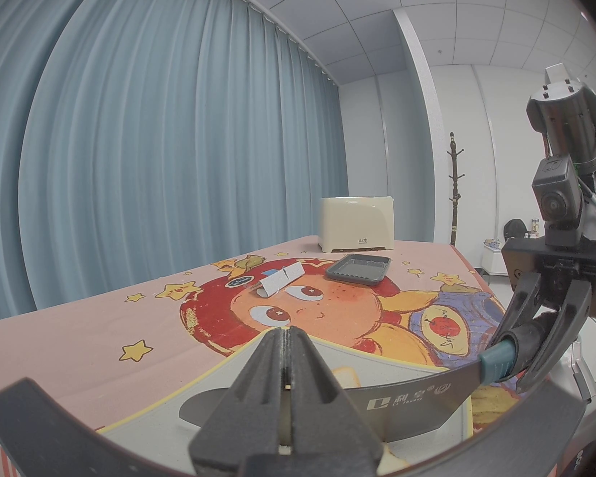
| viewer distance to the cream toaster at (355, 223) | 1.8ft |
| farther from viewpoint the dark grey tray-like plate at (357, 267) vs the point at (385, 132) | the point at (385, 132) |
| depth to the point at (281, 284) | 1.0ft |
| viewer distance to the point at (264, 76) | 4.0ft |
| the point at (252, 338) range from camera | 0.6ft |
| the point at (303, 134) distance from viewpoint | 5.6ft |
| farthest of the point at (338, 90) and the point at (254, 227) | the point at (338, 90) |
| distance between the cream toaster at (355, 223) and the dark grey tray-like plate at (357, 267) | 0.6ft |
